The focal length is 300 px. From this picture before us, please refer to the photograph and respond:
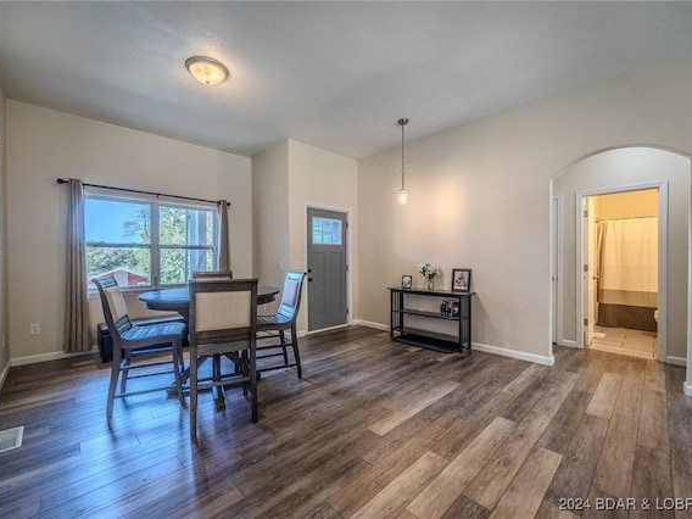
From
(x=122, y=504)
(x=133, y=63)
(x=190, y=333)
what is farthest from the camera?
(x=133, y=63)

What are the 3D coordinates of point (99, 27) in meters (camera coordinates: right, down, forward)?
(-1.85, -1.73, 2.27)

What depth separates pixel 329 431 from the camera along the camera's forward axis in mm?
2103

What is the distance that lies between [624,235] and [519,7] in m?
4.87

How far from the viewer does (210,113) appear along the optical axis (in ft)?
11.9

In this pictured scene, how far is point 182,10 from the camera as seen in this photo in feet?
6.95

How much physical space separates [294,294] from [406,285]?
2.06 metres

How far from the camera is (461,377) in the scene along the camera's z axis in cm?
307

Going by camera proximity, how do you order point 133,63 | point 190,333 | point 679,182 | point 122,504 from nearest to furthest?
1. point 122,504
2. point 190,333
3. point 133,63
4. point 679,182

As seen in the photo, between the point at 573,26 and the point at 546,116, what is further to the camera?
the point at 546,116

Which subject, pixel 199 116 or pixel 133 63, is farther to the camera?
pixel 199 116

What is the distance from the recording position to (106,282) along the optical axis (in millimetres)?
2465

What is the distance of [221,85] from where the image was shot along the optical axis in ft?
10.0

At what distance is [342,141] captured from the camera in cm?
461

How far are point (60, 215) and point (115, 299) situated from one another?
2.10 metres

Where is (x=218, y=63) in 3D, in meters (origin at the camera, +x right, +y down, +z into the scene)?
(-1.12, -1.72, 2.68)

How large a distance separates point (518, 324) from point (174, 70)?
4471 mm

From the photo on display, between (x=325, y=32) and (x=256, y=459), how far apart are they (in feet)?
9.87

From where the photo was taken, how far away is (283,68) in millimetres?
2786

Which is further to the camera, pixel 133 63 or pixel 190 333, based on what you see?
pixel 133 63

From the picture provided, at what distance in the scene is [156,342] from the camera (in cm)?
240

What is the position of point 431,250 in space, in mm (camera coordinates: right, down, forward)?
(1252, -128, 4456)

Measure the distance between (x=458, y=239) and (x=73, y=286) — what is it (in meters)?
4.81
